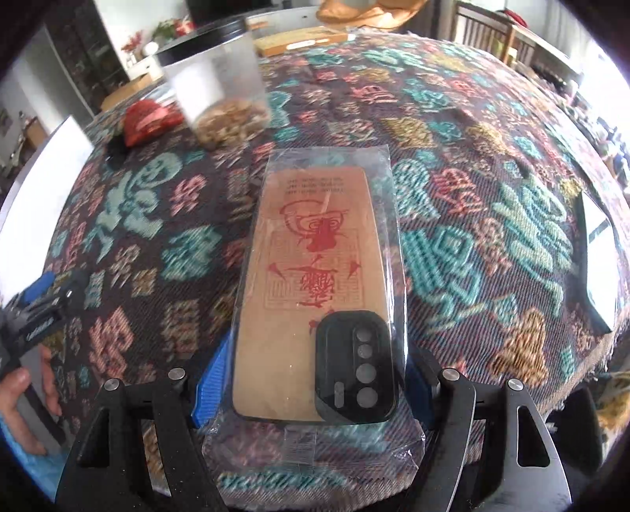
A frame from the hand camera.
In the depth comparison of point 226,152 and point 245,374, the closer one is point 245,374.
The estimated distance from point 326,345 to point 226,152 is 20 cm.
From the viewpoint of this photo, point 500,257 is 13 cm away.
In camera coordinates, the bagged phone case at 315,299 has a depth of 10 cm.
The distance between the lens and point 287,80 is 26 cm.
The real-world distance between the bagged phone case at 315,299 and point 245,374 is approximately 4 cm.
